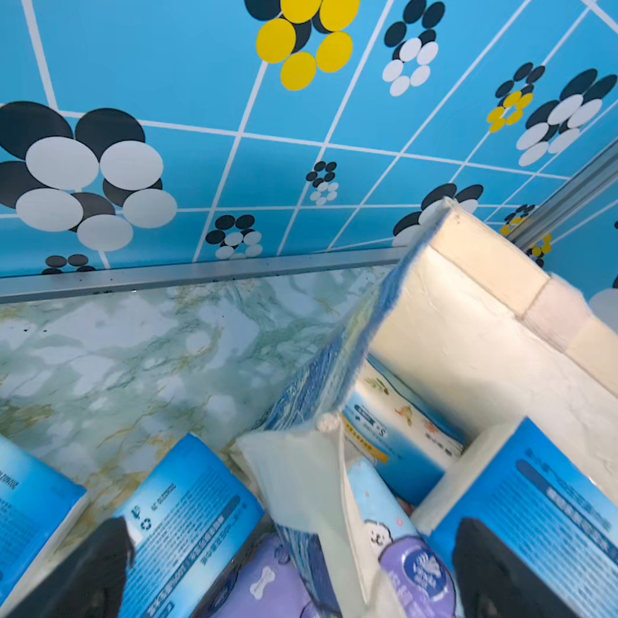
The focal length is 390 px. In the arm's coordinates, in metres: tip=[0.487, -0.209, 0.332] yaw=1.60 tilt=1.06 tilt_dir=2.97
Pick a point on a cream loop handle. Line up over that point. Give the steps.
Cream loop handle: at (351, 535)
Where the gripper would land: (171, 566)
Error right in the picture ~ 0.054 m
Error up in the picture ~ 0.007 m
Picture right, in the arm's axes = (cos(yaw), sin(yaw)) = (cos(1.60), sin(1.60)) = (-0.029, 1.000)
Picture up, in the arm's axes = (-sin(yaw), cos(yaw)) = (-1.000, -0.029)
Move = error right * picture right + error up * picture up = 0.054 * (-0.029, 1.000) + 0.007 * (-1.000, -0.029) = (-0.009, 0.054) m
New position = tip + move = (0.487, -0.209) + (-0.009, 0.054) = (0.478, -0.155) m
Length of the move = sqrt((-0.009)**2 + 0.054**2) = 0.055 m
Already lined up (within 0.02 m)? 0.055 >= 0.02, so no
